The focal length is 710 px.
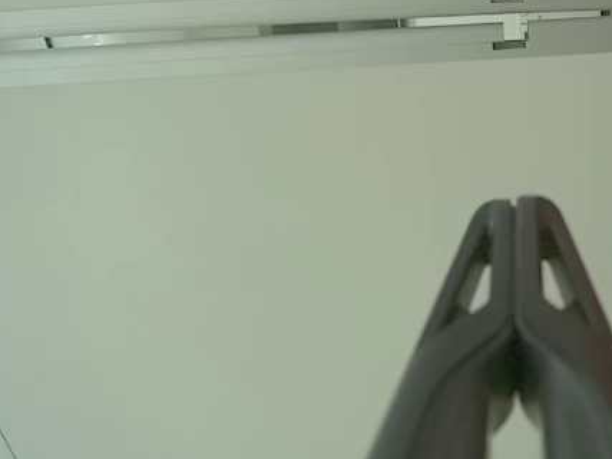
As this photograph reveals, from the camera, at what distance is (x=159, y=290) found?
0.831 meters

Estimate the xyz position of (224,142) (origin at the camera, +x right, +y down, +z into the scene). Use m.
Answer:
(-0.074, -0.084, 0.715)

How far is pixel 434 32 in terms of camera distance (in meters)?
0.602

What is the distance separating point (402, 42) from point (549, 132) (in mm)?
165

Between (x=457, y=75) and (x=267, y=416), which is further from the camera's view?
(x=267, y=416)

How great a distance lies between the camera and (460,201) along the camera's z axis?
2.300ft

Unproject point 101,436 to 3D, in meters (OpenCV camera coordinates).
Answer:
(-0.239, 0.250, 0.980)

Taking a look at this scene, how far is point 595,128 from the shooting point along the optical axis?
0.626 metres

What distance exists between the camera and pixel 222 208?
0.757 m

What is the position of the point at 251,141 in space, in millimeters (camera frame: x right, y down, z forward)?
(-49, -85, 707)

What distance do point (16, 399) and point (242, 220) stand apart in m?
0.400

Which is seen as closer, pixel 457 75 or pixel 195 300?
pixel 457 75

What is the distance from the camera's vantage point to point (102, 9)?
662 mm

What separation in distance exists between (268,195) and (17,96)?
0.800 feet

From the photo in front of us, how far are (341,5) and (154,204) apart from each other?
11.35 inches

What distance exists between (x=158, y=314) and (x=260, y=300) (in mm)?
116

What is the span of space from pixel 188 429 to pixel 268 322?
8.12 inches

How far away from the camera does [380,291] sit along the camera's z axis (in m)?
0.777

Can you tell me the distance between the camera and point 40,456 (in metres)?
1.023

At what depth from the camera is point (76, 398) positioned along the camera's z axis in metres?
0.947
